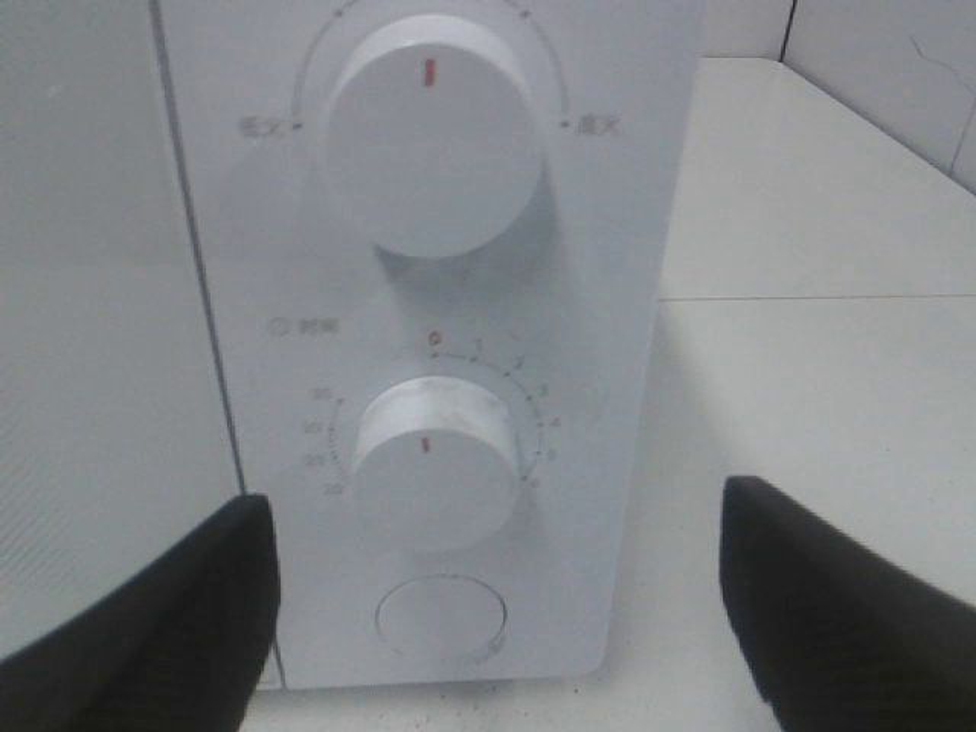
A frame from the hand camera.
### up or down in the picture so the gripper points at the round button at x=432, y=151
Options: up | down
up

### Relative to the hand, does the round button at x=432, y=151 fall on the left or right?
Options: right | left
left

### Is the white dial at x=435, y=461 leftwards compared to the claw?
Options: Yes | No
Yes

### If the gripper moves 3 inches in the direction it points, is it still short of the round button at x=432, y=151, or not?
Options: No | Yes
No

